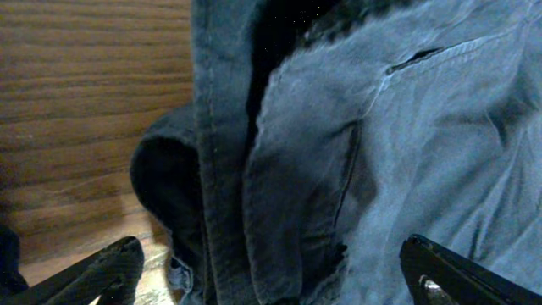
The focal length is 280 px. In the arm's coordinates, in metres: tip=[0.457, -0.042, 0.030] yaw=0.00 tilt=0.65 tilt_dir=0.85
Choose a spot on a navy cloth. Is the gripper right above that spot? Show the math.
Navy cloth: at (347, 146)
Going straight down, the gripper lands at: (233, 224)
Offset right in the picture ≈ 0.068 m
Offset up in the picture ≈ 0.039 m
Picture right, in the arm's axes = (cos(yaw), sin(yaw)) = (cos(0.00), sin(0.00)) = (1.000, 0.000)
Picture up, in the arm's axes = (-sin(yaw), cos(yaw)) = (0.000, 1.000)
Move = offset right * picture right + offset up * picture up = 0.068 * (1.000, 0.000) + 0.039 * (0.000, 1.000) = (0.068, 0.039) m
New position = tip + move = (0.457, -0.042) + (0.068, 0.039) = (0.525, -0.003) m
Length of the move = sqrt(0.068^2 + 0.039^2) = 0.078 m
Lined up (within 0.02 m)? 0.078 >= 0.02, so no
